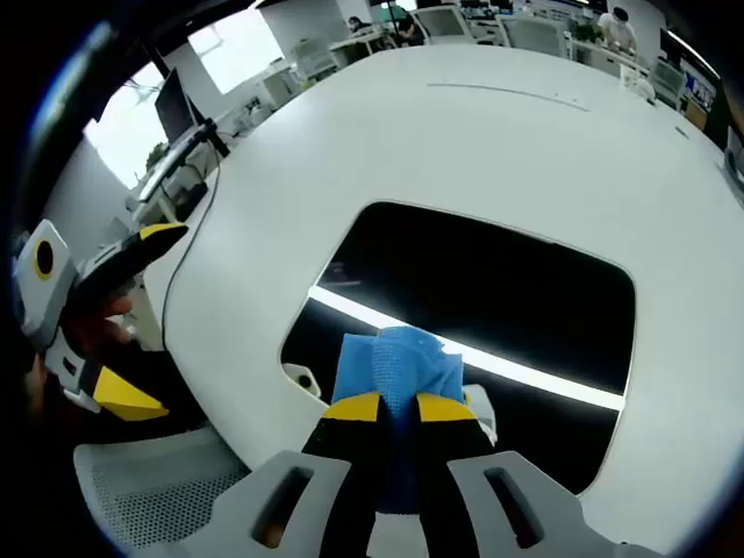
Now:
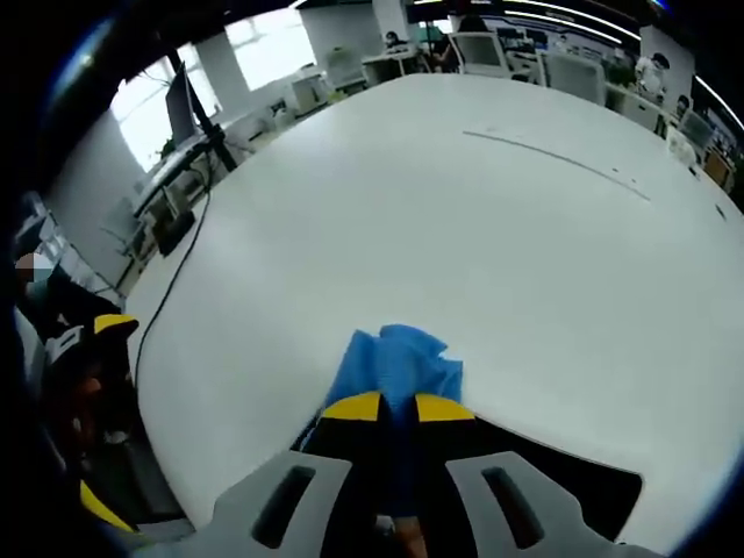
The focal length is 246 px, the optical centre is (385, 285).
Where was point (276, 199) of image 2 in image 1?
[288, 149]
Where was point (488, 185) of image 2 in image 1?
[455, 110]
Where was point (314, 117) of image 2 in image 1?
[301, 96]
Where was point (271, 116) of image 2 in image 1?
[247, 115]
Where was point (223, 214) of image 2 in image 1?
[239, 174]
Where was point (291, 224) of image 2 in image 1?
[307, 158]
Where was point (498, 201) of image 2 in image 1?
[463, 117]
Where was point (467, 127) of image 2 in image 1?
[436, 80]
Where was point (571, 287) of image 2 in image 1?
[525, 153]
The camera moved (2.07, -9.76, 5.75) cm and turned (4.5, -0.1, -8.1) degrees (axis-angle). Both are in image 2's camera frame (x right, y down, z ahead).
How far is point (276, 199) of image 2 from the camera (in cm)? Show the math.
In image 1: (288, 149)
Lens distortion: too large to triangulate
Estimated depth: about 29.2 cm
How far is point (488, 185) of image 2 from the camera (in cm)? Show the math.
In image 1: (455, 110)
Lens distortion: too large to triangulate
Estimated depth: about 22.0 cm
